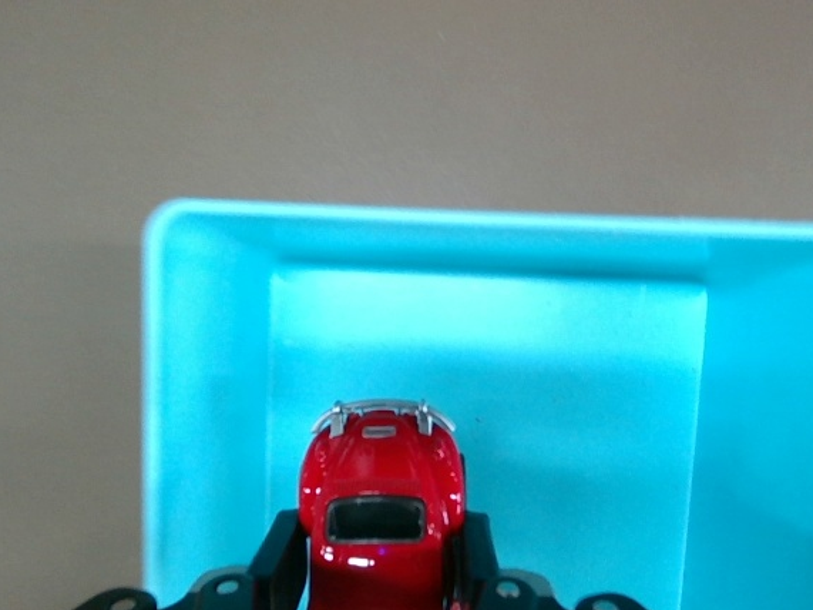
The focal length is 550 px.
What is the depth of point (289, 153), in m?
0.277
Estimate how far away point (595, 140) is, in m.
0.271
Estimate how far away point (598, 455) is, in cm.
28.1
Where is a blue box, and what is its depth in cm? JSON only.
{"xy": [651, 381], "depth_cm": 27.7}
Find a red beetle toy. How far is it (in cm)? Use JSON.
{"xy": [382, 495], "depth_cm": 13.3}
